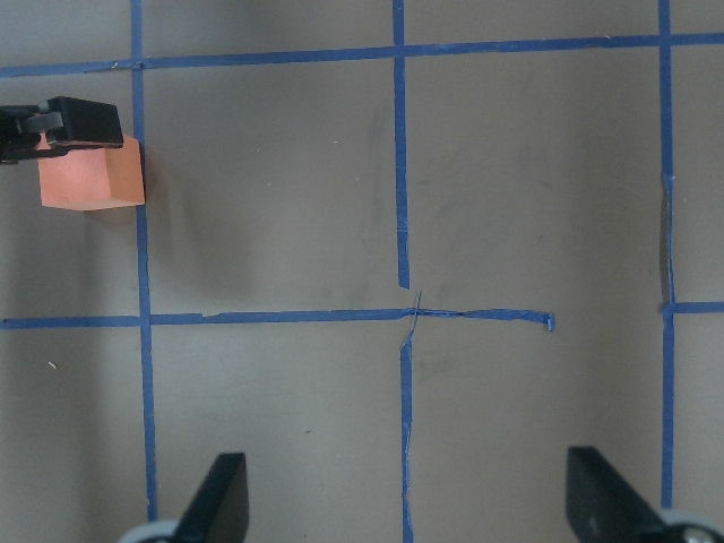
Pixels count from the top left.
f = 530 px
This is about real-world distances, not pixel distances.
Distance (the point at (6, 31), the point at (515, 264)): 521 millimeters
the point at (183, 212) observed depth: 488 millimeters
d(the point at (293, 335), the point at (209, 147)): 190 millimeters
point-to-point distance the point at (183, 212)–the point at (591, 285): 379 millimeters
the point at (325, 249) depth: 484 millimeters
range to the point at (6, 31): 488 millimeters
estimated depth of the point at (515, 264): 477 millimeters
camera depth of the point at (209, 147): 484 millimeters
